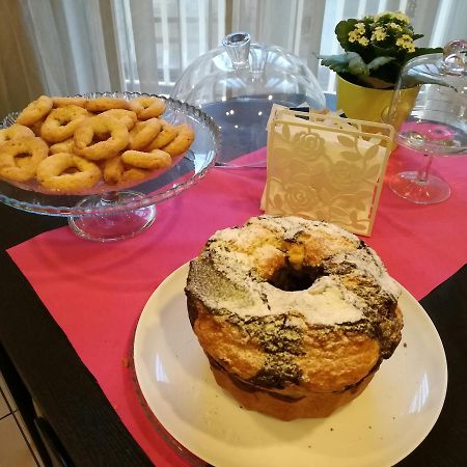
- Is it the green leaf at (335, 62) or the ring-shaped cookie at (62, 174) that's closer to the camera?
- the ring-shaped cookie
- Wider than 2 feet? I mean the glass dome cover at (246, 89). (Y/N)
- N
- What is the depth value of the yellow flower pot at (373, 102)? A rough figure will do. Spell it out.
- four feet
